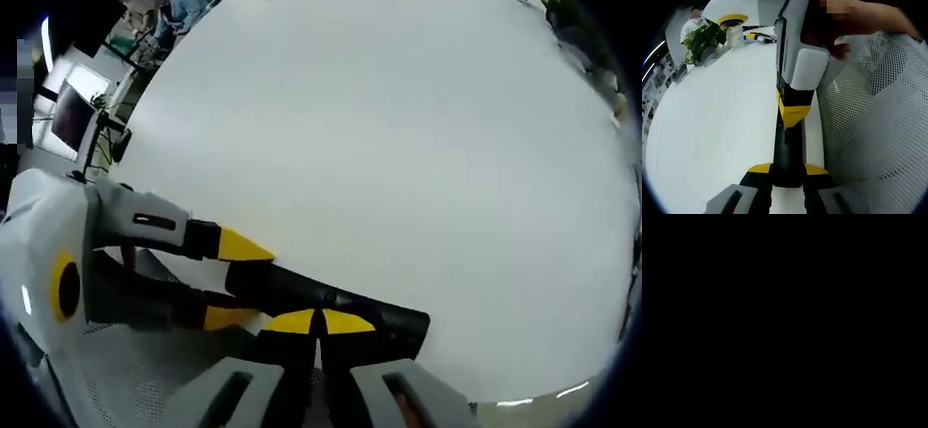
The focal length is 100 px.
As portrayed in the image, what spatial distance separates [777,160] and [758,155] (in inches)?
1.23

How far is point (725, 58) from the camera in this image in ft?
1.198

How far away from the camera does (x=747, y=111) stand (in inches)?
6.95

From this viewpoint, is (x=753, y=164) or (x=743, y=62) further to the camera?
(x=743, y=62)

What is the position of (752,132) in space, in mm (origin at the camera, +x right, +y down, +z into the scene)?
(-53, 40, 151)

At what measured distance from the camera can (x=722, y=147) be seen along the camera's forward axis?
134mm

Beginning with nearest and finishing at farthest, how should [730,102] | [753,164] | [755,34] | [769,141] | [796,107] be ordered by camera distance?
1. [796,107]
2. [753,164]
3. [769,141]
4. [730,102]
5. [755,34]

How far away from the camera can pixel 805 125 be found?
0.507 feet

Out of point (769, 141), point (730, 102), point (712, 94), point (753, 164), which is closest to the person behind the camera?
point (753, 164)

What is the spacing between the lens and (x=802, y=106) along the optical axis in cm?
9.1

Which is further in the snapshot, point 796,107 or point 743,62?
point 743,62

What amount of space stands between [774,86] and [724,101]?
11.9 centimetres

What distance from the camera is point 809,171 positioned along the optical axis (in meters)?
0.083

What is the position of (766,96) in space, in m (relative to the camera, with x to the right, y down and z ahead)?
(-0.037, -0.022, 0.197)

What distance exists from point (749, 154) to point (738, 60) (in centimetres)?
33.8

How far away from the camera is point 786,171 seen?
10.4cm

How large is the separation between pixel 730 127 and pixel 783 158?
10.7 centimetres

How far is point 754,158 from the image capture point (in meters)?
0.126

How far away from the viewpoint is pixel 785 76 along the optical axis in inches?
2.69

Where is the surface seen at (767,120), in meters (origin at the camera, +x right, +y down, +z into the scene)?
(-0.030, 0.023, 0.163)

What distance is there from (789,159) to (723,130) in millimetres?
127

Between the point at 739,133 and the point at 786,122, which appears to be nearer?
the point at 786,122
